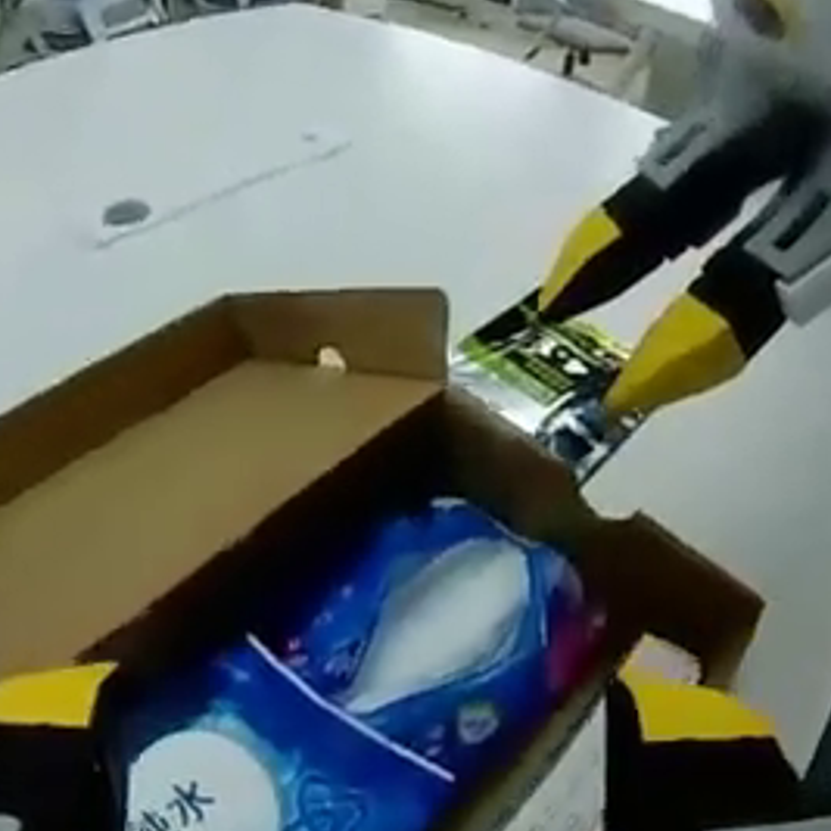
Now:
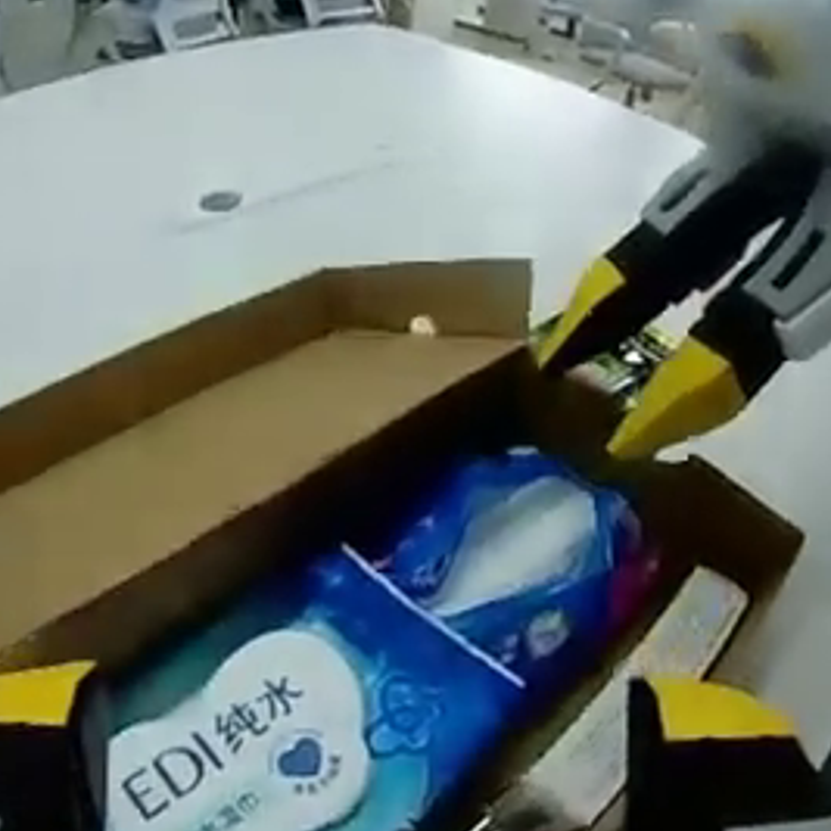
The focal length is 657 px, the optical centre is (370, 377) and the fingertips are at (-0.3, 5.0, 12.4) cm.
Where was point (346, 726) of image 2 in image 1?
out of view
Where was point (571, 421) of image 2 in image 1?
[499, 468]
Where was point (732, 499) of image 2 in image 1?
[683, 560]
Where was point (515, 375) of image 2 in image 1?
[436, 418]
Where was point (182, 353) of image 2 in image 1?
[77, 403]
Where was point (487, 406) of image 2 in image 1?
[406, 452]
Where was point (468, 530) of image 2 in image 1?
[386, 606]
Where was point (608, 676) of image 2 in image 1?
[548, 767]
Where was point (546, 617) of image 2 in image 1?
[473, 707]
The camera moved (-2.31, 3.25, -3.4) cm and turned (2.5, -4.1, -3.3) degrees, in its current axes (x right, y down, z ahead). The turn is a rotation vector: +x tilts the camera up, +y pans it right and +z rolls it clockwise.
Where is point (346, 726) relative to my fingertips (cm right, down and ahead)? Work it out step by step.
In image 1: out of view, so can't triangulate
Estimated depth ≈ 20.4 cm
Right of the camera ≈ -0.8 cm
Down from the camera ≈ 12.0 cm
Offset = (right, down, depth) − fingertips = (-0.8, 12.0, 20.4) − (-0.3, 5.0, 12.4) = (-0.5, 7.0, 8.0) cm
Would the fingertips close on that exact spot? no
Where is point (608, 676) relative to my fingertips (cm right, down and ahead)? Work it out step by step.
In image 1: (548, 767)
Lens distortion: too large to triangulate
Estimated depth ≈ 25.3 cm
Right of the camera ≈ 10.4 cm
Down from the camera ≈ 13.1 cm
Offset = (right, down, depth) − fingertips = (10.4, 13.1, 25.3) − (-0.3, 5.0, 12.4) = (10.7, 8.1, 12.9) cm
Would the fingertips close on that exact spot? no
